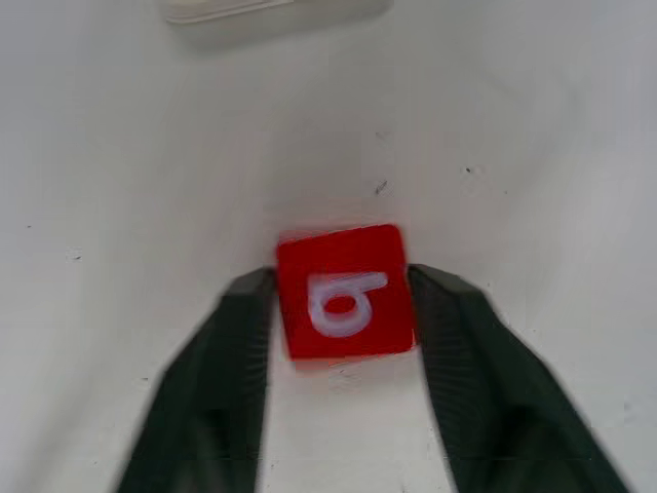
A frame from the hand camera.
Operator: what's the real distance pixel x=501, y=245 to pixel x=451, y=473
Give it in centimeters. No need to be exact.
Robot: Around 6cm.
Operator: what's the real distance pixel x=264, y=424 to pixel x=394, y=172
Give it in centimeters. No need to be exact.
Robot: Around 7cm.
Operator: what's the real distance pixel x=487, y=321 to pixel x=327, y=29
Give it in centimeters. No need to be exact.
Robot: Around 9cm.
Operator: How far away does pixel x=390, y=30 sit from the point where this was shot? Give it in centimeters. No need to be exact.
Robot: Somewhere near 11cm.
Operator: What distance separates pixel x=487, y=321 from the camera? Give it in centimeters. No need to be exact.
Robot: Approximately 7cm.
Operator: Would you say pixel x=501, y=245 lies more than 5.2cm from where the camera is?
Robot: yep
